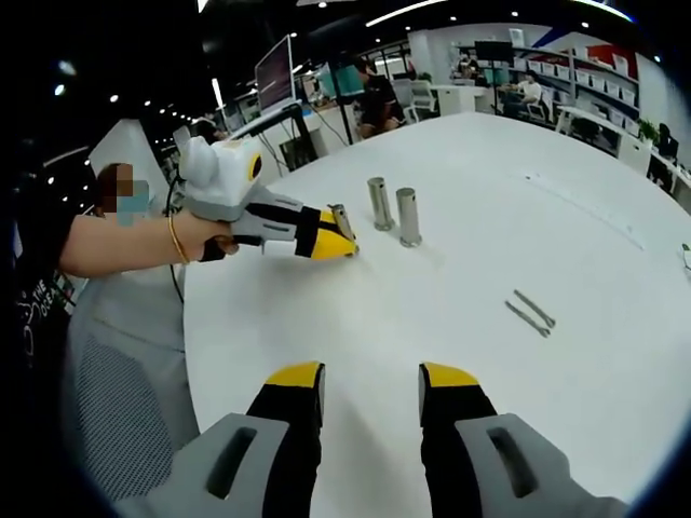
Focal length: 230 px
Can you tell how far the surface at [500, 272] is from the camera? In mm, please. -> 197 millimetres.
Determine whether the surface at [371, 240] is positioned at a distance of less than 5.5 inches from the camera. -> No.
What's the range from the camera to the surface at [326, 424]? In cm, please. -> 13.8 centimetres.
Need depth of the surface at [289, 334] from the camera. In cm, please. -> 20.4 centimetres.
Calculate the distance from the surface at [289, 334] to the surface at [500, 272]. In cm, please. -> 21.4 centimetres.
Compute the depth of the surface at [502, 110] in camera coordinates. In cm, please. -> 269.5 centimetres.
